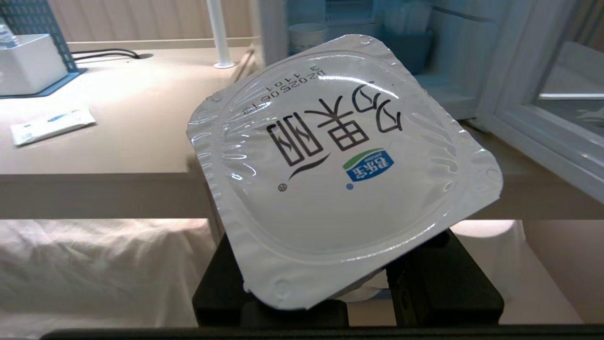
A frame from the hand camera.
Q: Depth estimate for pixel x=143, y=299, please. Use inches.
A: Depth: 30.3 inches.
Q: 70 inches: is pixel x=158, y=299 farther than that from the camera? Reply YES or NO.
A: NO
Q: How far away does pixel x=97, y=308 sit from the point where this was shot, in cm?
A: Estimated at 79.0 centimetres.
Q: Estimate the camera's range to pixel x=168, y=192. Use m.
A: Approximately 0.475 metres.
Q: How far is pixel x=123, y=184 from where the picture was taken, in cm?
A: Close to 46.6 centimetres.
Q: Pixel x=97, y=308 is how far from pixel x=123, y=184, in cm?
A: The distance is about 52.7 centimetres.
